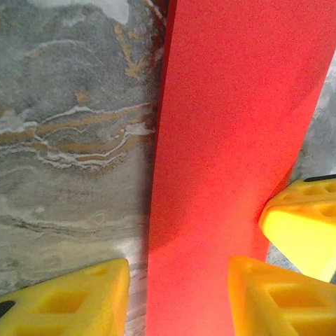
- the paper at (238, 126) depth estimate: 10.2 centimetres
- the paper at (238, 126) left-right relation to gripper: right
